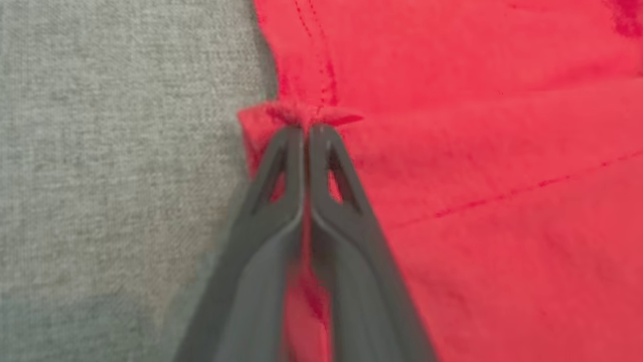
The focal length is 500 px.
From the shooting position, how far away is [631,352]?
0.429 ft

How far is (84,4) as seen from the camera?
0.369 ft

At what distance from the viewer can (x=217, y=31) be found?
0.401 ft

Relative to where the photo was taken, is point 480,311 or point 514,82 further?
point 514,82

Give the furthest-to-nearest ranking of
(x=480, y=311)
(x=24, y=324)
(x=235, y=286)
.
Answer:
1. (x=480, y=311)
2. (x=24, y=324)
3. (x=235, y=286)

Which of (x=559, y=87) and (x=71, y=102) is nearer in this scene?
(x=71, y=102)

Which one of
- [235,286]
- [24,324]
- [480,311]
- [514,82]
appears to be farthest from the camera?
[514,82]

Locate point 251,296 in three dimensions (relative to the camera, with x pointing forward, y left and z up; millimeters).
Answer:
(70, 10, -16)

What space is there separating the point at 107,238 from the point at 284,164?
0.136 ft

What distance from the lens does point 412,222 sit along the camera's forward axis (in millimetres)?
123

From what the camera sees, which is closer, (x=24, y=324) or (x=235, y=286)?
(x=235, y=286)

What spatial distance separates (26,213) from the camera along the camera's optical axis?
0.323ft

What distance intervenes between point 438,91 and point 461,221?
0.038 meters

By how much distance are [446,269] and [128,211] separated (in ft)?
0.244

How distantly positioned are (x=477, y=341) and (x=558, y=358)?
2.2 cm

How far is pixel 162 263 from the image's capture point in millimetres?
105

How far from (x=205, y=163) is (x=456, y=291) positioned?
0.066 meters

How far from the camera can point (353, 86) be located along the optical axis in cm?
13.1

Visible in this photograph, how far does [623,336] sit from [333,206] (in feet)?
0.306

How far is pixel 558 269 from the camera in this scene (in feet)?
0.432

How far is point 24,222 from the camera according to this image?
98 millimetres

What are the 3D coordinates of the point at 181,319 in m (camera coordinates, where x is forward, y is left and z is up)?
(0.104, 0.029, -0.028)

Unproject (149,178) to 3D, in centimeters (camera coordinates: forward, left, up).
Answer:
(10.8, 3.8, 0.1)
